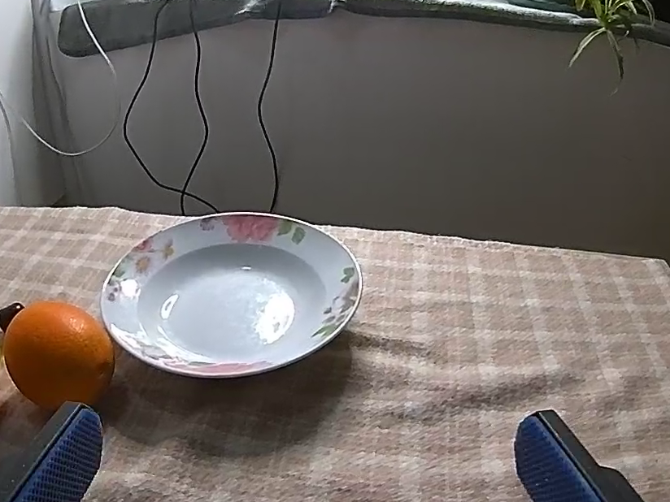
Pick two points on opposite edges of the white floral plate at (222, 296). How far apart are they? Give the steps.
True span ≈ 17.6 cm
Opposite edges: (102, 296), (359, 296)
Span in pixels = 359 − 102 = 257 px
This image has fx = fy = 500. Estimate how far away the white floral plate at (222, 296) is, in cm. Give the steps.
Distance from the camera = focal length × true span / span in pixels = 500 × 17.6 / 257 = 34.2 cm
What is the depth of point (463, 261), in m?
0.41
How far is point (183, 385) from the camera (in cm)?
30.4
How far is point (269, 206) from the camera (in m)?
0.77
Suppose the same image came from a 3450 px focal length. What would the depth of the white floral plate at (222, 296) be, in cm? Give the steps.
Distance from the camera = focal length × true span / span in pixels = 3450 × 17.6 / 257 = 236.3 cm
